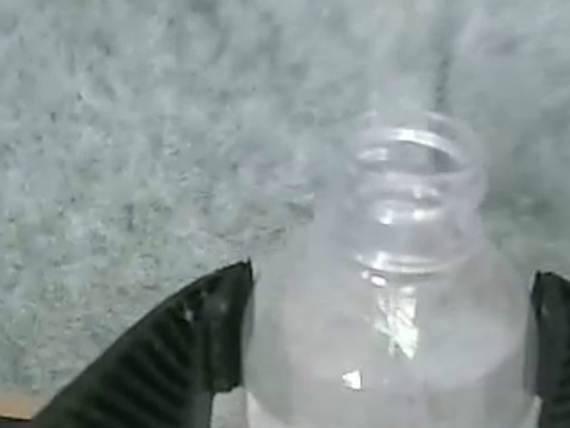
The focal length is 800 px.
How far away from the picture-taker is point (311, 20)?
0.155 meters

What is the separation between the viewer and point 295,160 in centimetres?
16.9

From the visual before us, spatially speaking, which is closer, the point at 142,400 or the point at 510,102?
the point at 142,400

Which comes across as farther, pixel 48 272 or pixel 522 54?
pixel 48 272

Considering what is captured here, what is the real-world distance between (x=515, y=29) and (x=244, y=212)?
0.226ft

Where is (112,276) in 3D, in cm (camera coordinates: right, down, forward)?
(-3.9, 1.4, 18.7)

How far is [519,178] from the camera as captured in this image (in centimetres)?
16.7

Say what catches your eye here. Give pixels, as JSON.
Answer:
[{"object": "clear bottle", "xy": [396, 327]}]

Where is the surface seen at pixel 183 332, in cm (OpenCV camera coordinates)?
(-1.4, 1.7, 11.7)

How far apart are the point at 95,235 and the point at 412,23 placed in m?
0.083

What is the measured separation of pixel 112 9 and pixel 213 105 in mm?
27

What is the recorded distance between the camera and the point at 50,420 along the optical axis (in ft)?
0.318

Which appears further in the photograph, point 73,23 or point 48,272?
point 48,272

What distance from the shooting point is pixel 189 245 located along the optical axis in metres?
0.181

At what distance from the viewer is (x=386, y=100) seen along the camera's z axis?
0.528ft

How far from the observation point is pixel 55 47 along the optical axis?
0.534 feet

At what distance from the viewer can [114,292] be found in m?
0.189

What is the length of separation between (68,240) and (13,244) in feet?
0.040
